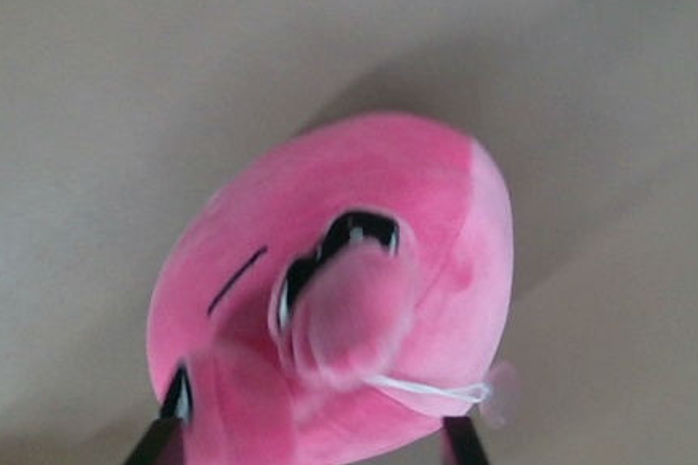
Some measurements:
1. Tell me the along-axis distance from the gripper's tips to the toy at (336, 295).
0.019 m
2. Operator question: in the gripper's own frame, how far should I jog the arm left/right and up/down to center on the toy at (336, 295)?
0.006 m to the right and 0.035 m up
